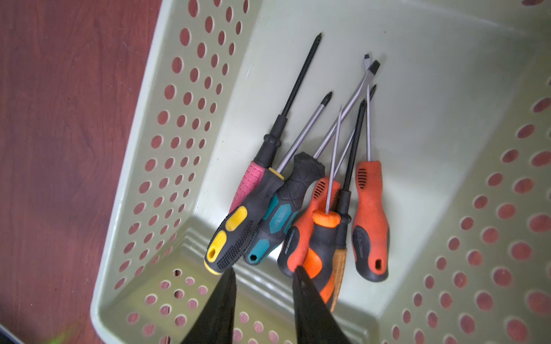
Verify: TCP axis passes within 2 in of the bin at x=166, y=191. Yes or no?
No.

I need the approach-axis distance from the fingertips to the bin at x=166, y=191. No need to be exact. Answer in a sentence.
In the pointing direction, the distance still to close between the jaws and the bin at x=166, y=191 is 0.06 m.

